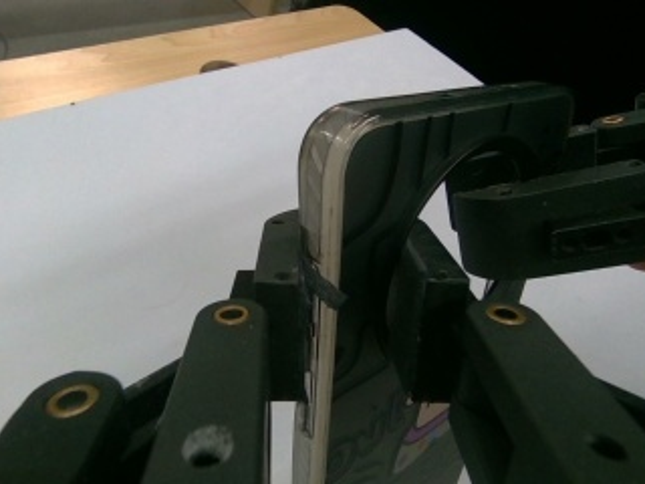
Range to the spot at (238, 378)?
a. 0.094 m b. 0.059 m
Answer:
b
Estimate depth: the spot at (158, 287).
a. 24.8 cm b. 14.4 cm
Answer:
a
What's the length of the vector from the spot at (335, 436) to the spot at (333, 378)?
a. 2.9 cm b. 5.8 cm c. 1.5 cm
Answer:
c
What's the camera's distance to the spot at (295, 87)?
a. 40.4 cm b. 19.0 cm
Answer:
a
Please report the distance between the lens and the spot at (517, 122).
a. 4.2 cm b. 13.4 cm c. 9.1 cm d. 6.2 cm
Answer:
c
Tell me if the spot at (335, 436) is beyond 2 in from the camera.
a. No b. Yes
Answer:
b
